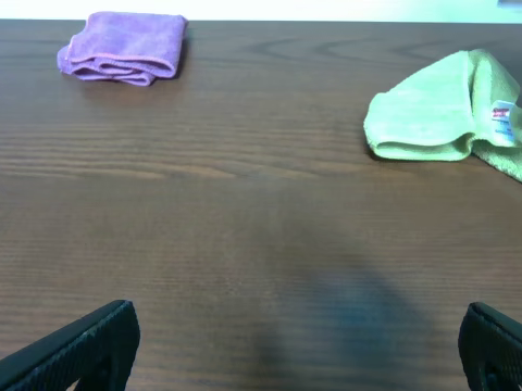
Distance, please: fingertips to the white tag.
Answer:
31.3 centimeters
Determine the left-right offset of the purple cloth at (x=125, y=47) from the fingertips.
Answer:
Left: 19.9 centimeters
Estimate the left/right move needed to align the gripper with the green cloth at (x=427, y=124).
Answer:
Right: 11.6 centimeters
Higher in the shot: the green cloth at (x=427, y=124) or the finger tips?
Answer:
The green cloth at (x=427, y=124)
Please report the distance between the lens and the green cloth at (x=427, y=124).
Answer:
31.1 centimeters
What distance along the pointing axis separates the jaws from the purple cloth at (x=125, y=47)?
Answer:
37.1 centimeters
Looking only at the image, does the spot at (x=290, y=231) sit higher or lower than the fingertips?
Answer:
Higher
